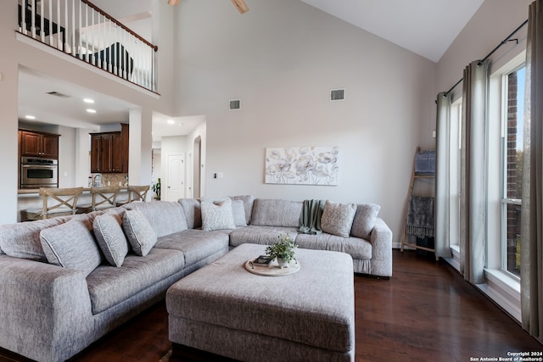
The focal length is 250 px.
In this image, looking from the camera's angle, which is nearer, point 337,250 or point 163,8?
point 337,250

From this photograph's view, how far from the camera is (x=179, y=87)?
18.7 feet

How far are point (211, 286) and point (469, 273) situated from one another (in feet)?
8.61

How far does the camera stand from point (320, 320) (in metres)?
1.38

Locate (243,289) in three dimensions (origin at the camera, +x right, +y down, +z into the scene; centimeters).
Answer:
(-18, 70, 163)

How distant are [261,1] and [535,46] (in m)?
4.61

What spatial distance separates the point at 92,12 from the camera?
4.38 metres

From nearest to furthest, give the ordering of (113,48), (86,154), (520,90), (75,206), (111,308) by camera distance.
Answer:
(111,308) < (520,90) < (75,206) < (113,48) < (86,154)

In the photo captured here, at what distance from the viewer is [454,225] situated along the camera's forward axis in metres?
3.59

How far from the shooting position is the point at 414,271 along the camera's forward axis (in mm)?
3268

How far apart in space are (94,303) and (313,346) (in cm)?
142

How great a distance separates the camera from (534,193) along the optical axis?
1706 mm

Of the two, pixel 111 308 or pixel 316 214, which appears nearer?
pixel 111 308

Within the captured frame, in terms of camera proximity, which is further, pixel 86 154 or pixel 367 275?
pixel 86 154

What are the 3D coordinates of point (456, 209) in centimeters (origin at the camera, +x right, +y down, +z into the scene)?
(262, 41, 357)

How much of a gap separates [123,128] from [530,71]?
23.6 feet

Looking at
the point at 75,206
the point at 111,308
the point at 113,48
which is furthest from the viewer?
the point at 113,48

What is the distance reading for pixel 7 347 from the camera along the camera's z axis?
162 centimetres

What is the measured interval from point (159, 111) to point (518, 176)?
5.84 meters

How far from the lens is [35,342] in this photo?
1.51 m

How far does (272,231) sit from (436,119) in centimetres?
293

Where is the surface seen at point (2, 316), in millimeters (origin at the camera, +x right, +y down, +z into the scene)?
(-1694, 856, 1594)

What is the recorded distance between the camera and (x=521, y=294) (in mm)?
1856
